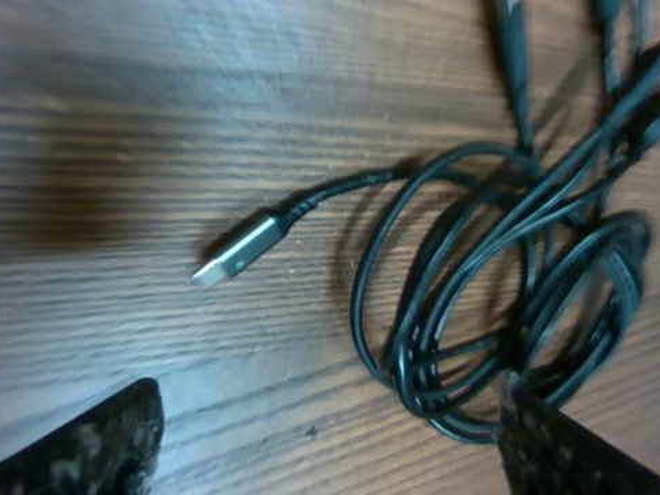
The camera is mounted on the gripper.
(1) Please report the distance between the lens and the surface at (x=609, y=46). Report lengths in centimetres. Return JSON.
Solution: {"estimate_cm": 17.7}
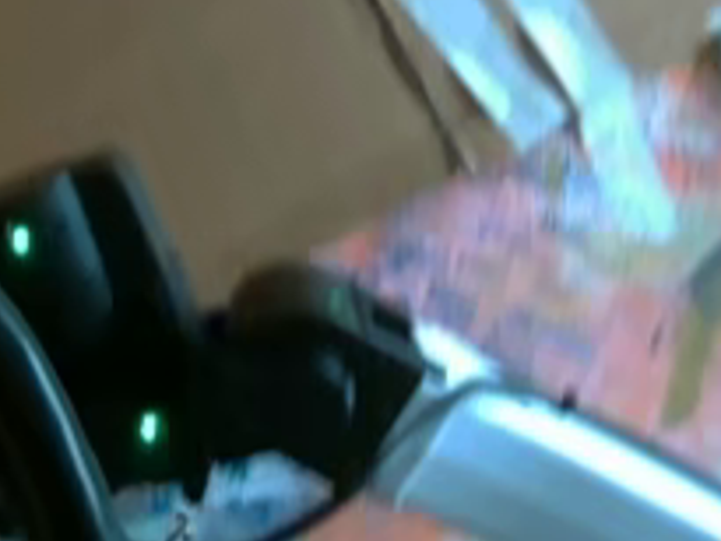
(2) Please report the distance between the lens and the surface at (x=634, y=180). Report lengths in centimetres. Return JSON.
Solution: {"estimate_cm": 103.5}
